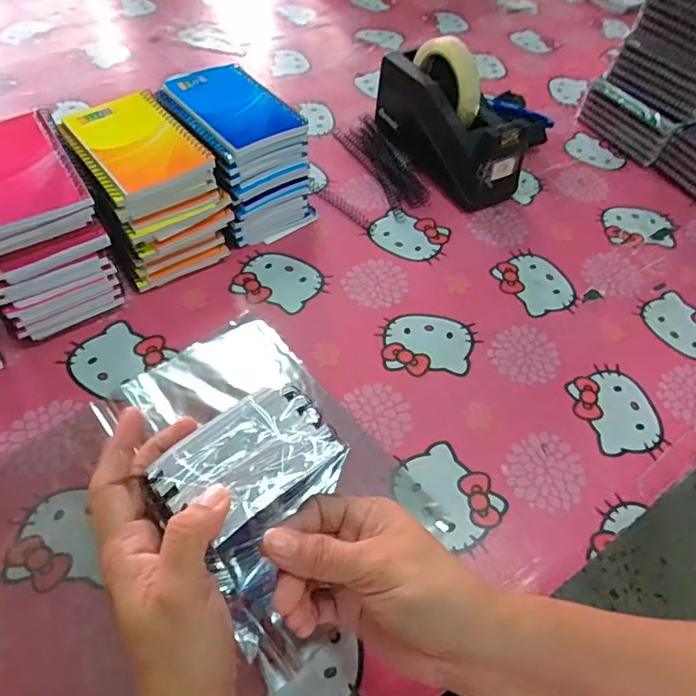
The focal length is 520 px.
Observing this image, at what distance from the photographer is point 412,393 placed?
1.484 ft

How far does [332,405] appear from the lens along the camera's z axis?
0.442m

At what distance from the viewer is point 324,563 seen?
24.5cm

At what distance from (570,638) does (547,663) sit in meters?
0.018

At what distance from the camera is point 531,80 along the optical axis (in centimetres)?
78.1

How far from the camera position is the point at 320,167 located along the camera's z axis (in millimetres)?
630

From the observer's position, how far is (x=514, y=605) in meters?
0.253

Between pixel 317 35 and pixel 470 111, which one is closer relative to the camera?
pixel 470 111

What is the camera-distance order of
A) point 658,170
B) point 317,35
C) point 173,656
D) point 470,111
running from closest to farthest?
point 173,656, point 470,111, point 658,170, point 317,35

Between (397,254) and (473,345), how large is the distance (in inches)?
5.30

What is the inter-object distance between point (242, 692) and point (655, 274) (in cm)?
55.4

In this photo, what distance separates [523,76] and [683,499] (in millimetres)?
1070

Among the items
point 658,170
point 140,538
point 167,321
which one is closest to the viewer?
point 140,538

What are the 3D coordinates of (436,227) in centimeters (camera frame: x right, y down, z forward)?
(9.8, -13.3, 58.0)

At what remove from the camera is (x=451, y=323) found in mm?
502

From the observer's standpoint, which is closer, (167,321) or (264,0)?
(167,321)

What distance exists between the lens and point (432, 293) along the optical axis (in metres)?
0.526

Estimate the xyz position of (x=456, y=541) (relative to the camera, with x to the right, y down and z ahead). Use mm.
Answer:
(80, 143, 385)

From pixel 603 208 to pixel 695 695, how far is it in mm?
514

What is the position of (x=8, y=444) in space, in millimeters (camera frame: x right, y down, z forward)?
(-261, 74, 402)

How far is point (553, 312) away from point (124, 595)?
445 millimetres

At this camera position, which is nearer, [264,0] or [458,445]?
[458,445]

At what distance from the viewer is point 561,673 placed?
24.7 cm
